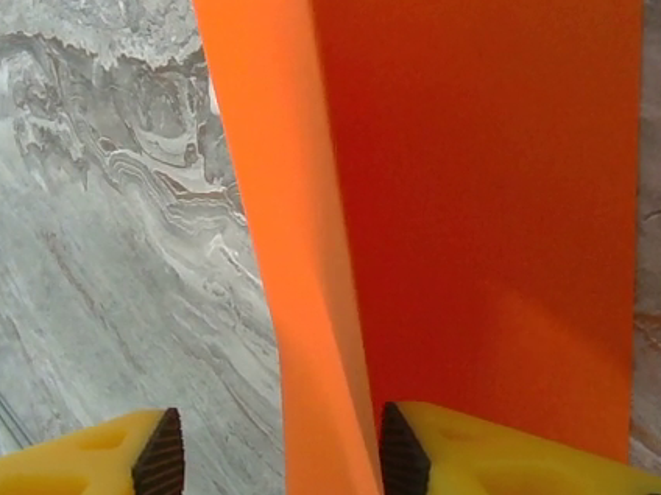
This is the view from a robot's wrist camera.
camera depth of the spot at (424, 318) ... 10.8 centimetres
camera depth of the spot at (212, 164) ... 18.3 centimetres
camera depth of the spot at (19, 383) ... 52.9 centimetres
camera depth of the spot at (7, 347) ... 52.8 centimetres
